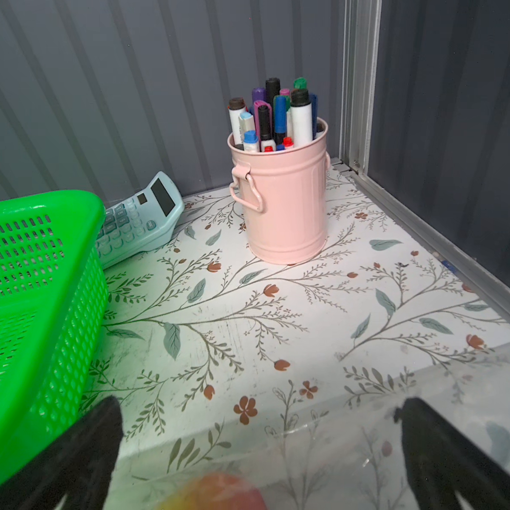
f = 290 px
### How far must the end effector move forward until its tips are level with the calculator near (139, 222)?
27.0 centimeters

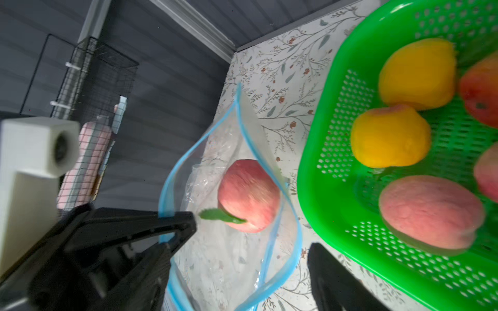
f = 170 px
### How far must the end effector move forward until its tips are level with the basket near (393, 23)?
17.5 centimeters

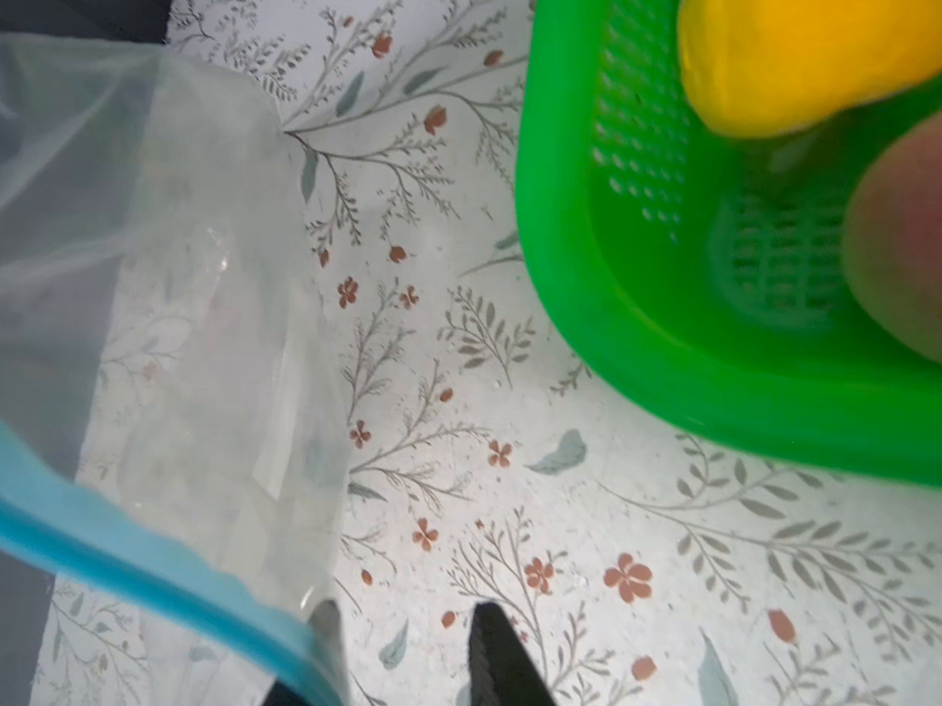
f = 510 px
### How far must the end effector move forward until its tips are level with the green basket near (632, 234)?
9.1 centimeters

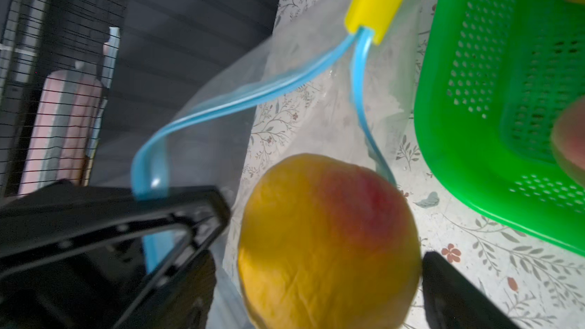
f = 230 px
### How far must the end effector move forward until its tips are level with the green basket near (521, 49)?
16.0 centimeters

